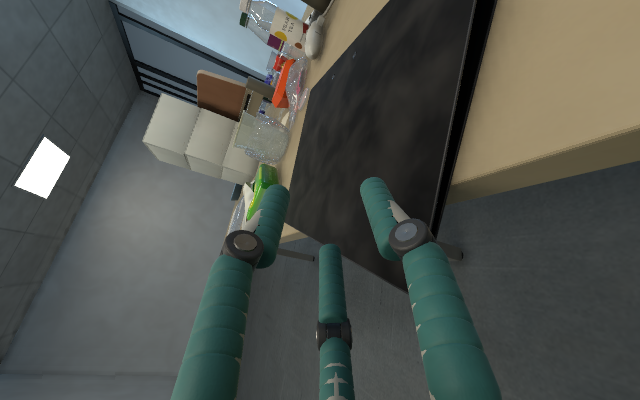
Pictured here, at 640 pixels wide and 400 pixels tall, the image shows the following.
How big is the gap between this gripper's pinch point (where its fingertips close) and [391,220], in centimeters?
4.3

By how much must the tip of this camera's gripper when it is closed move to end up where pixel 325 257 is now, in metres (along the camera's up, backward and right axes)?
(-0.020, -0.013, -0.001)

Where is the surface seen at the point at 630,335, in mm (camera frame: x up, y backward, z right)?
(-285, -509, 654)

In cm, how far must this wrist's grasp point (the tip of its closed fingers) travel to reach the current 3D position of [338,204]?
10.0

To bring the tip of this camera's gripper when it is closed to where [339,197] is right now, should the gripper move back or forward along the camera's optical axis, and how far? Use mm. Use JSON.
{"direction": "forward", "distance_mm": 100}

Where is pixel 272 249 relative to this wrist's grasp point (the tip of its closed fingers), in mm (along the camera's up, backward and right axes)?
(-5, 38, -22)

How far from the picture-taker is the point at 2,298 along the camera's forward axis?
268.8cm

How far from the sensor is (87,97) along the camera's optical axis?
3.037m

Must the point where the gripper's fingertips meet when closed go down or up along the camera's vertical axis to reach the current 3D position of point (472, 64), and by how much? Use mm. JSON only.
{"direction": "up", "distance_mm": 90}

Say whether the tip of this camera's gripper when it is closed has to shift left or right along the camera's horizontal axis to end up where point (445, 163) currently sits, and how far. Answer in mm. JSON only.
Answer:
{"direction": "right", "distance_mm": 66}

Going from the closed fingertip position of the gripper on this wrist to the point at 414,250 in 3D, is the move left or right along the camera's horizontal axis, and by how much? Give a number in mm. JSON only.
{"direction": "right", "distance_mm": 26}

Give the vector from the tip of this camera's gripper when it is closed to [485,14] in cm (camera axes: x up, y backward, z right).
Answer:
(12.0, -0.9, 9.1)

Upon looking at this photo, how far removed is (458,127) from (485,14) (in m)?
0.069

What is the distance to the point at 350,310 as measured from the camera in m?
1.400

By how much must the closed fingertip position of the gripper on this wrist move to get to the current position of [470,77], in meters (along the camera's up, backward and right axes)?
(0.082, -0.006, 0.080)

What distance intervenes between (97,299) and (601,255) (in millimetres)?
5035

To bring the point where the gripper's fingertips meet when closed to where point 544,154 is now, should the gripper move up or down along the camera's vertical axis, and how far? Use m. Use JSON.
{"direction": "up", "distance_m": 0.031}

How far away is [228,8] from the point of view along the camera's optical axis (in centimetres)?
246.5

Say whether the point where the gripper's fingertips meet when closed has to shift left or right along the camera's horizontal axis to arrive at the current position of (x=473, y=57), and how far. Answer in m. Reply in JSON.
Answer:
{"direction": "right", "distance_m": 0.084}
